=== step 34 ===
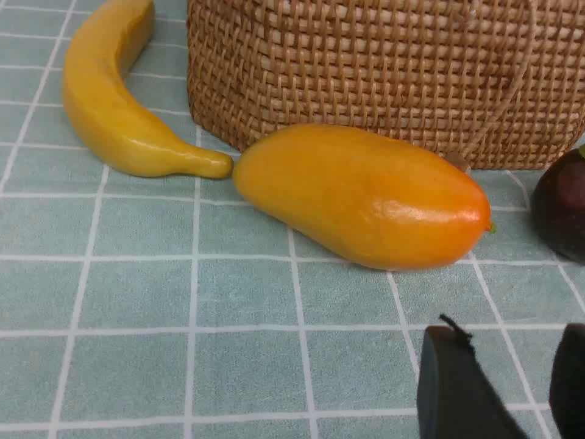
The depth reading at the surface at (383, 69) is 26.7 cm.
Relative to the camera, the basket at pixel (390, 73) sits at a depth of 27.0 cm.
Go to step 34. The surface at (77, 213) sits 27.8 cm from the camera.
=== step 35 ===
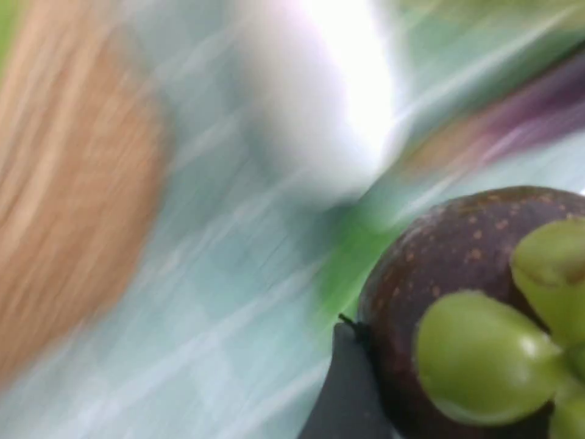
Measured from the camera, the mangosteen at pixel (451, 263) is 9.5 cm away.
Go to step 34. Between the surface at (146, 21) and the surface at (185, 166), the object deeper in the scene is the surface at (146, 21).
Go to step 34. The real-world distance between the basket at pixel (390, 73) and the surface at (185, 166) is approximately 11.7 cm.
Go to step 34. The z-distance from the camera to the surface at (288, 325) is 24.6 cm.
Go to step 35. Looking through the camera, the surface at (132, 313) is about 25.8 cm away.
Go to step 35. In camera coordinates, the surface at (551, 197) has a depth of 10.0 cm.
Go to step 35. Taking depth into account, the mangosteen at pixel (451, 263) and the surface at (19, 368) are 21.9 cm apart.
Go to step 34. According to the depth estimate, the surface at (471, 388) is 9.0 cm from the camera.
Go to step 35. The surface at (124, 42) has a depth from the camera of 29.0 cm.
